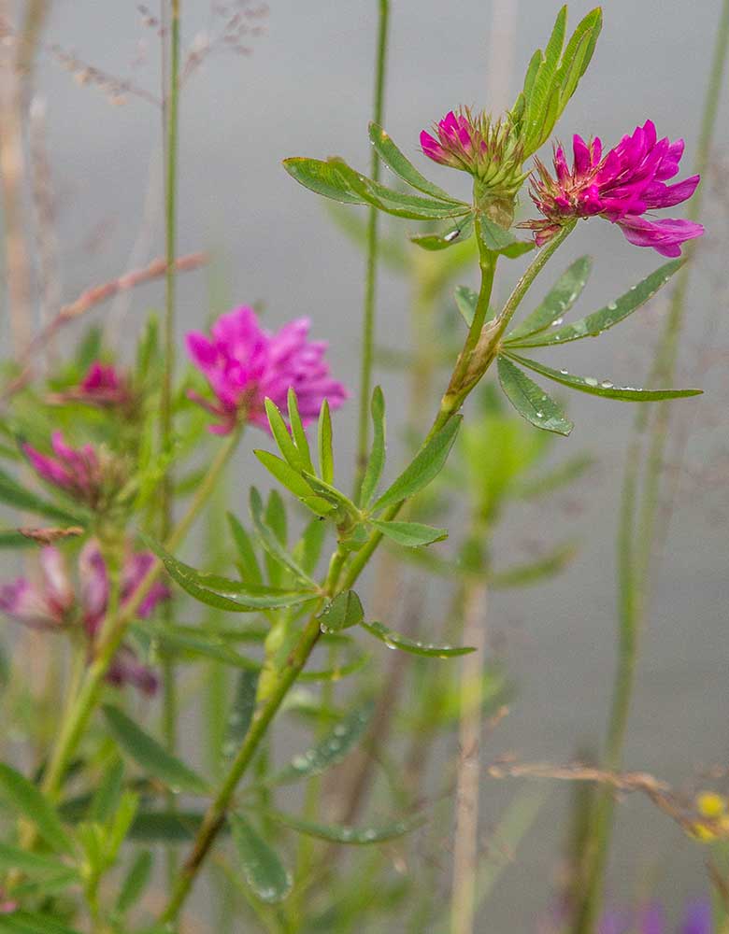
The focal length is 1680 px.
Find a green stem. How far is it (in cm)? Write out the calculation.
Location: (313, 624)
Edge pixels: (159, 918), (570, 227)
Size in the image = √((570 − 159)² + (918 − 227)²) = 804 px
True size ≈ 16.0 cm
Distance = focal length × true size / size in the image = 1680 × 16.0 / 804 = 33.4 cm
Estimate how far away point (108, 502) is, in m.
0.395
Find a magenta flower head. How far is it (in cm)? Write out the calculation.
Location: (617, 190)
Edge pixels: (533, 188), (693, 191)
Size in the image = √((693 − 533)² + (191 − 188)²) = 160 px
True size ≈ 2.8 cm
Distance = focal length × true size / size in the image = 1680 × 2.8 / 160 = 29.4 cm
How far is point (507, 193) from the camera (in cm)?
29.4
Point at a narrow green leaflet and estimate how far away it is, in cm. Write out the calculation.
Location: (604, 384)
Edge pixels: (508, 356), (697, 395)
Size in the image = √((697 − 508)² + (395 − 356)²) = 193 px
True size ≈ 3.4 cm
Distance = focal length × true size / size in the image = 1680 × 3.4 / 193 = 29.6 cm
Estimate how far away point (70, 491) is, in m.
0.395
